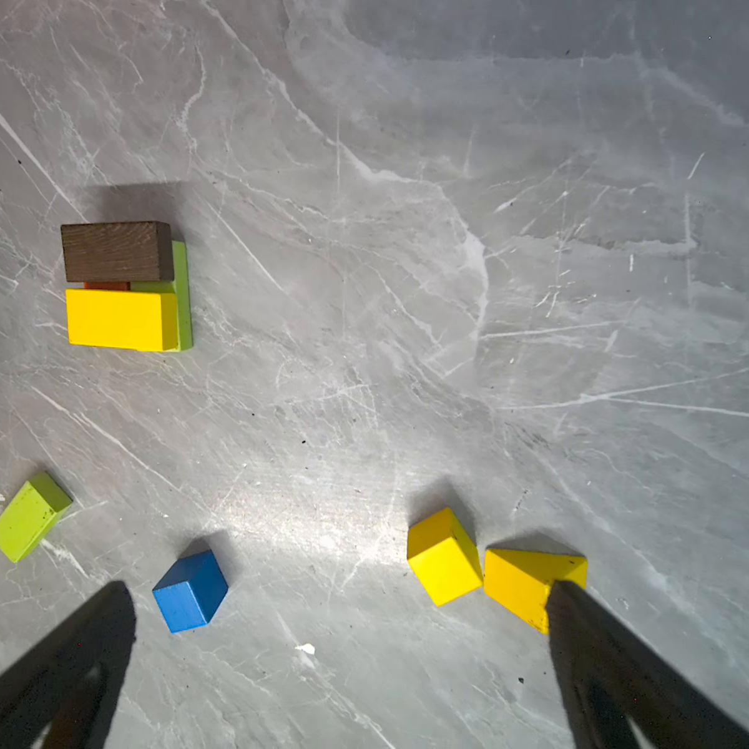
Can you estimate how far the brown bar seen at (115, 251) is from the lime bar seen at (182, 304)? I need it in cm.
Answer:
Roughly 4.3 centimeters.
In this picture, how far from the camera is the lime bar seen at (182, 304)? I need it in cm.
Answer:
25.0 centimeters or so.
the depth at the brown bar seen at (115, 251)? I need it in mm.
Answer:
229 millimeters, roughly.
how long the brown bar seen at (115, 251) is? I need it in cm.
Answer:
I'd say 6.2 centimeters.
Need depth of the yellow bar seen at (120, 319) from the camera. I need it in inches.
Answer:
9.3 inches from the camera.
